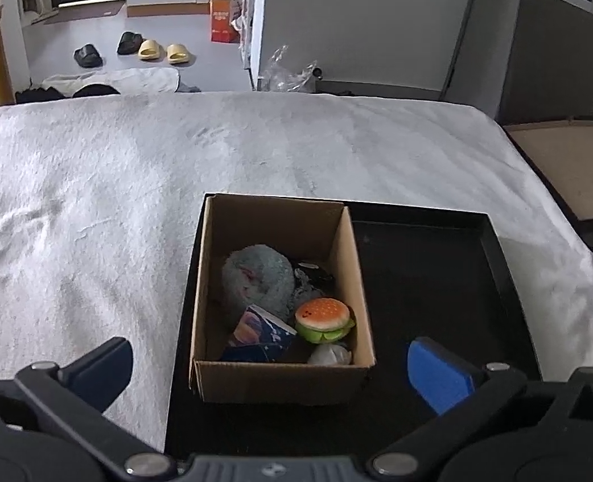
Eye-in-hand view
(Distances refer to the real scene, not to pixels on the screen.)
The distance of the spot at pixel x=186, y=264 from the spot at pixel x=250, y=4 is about 61 inches.
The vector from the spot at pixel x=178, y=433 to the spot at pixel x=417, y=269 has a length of 13 inches.
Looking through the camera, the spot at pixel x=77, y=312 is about 16 inches away.
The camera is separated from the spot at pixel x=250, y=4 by 64 inches.
